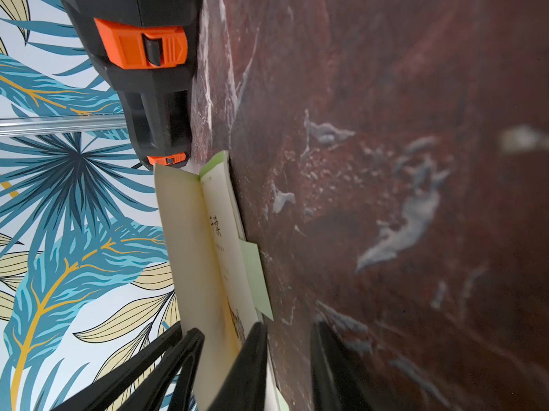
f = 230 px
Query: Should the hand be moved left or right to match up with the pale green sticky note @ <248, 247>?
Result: Left.
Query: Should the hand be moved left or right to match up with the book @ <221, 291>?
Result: Left.
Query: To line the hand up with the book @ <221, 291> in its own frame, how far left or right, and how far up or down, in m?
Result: The gripper should go 0.061 metres left and 0.071 metres down.
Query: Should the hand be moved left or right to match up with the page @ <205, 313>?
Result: Left.
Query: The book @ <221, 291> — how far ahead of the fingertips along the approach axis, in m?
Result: Estimated 0.088 metres.
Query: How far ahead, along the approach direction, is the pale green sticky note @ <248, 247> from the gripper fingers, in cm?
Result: Still 6.8 centimetres.
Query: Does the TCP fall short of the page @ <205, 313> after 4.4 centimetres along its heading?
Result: yes
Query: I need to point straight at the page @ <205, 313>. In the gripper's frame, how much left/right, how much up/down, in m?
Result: The alignment correction needed for the page @ <205, 313> in the end effector's frame is 0.068 metres left and 0.069 metres down.
